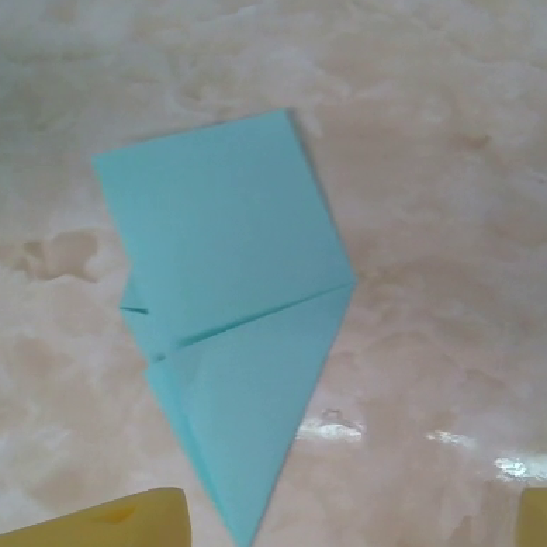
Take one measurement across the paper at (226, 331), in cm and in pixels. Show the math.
Real size ≈ 10.7 cm
Edge pixels: (148, 362), (355, 283)
Apparent size = sqrt((355 - 148)^2 + (362 - 283)^2) = 222 px
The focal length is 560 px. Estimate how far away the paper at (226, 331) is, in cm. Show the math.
Distance from the camera = focal length * real size / apparent size = 560 * 10.7 / 222 = 27.0 cm
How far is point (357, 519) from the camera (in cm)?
24.5
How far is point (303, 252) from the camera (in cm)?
27.3
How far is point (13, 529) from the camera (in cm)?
25.3
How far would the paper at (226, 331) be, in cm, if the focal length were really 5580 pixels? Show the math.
Distance from the camera = focal length * real size / apparent size = 5580 * 10.7 / 222 = 268.9 cm
